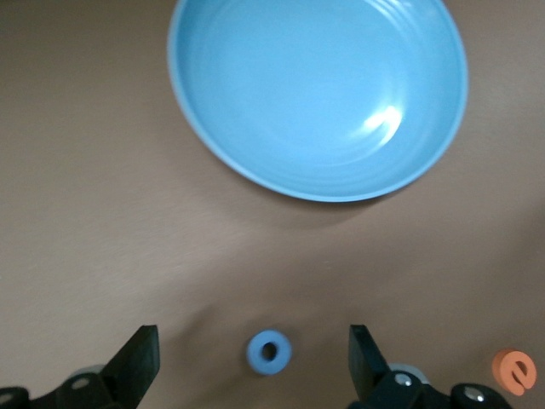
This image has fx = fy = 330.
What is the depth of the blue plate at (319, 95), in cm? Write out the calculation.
Actual size ≈ 18.9 cm
Opposite edges: (177, 101), (465, 101)
Apparent size = 465 - 177 = 288 px
Depth = focal length * actual size / apparent size = 330 * 18.9 / 288 = 21.7 cm
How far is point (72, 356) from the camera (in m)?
0.19
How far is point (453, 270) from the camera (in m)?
0.23
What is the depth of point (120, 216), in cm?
20.7
